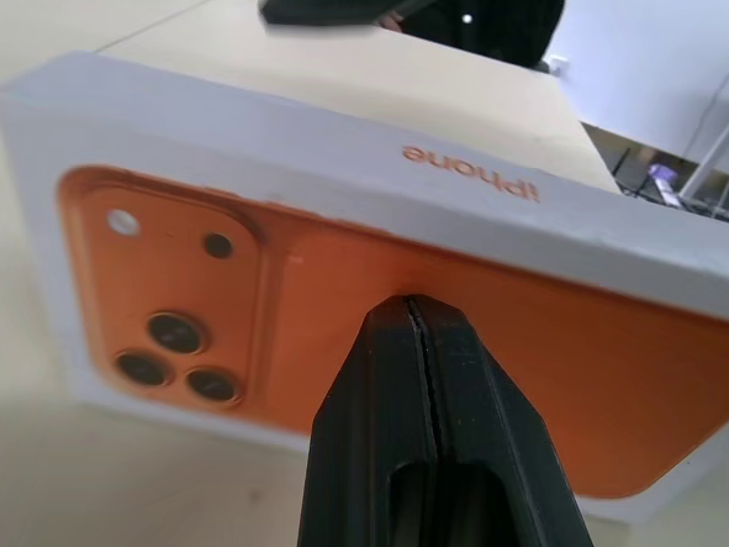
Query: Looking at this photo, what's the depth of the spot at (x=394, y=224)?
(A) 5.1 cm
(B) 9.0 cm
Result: B
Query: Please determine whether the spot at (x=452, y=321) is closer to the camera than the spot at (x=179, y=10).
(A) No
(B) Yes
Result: B
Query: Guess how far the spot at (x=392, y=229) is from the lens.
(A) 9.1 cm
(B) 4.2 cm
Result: A
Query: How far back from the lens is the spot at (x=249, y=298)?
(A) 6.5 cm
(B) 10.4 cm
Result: B
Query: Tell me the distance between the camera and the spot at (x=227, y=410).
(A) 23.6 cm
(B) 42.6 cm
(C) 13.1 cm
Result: C
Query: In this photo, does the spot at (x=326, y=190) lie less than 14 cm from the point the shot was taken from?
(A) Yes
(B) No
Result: A
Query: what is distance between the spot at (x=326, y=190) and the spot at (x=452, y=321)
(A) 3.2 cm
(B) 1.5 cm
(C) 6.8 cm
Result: A
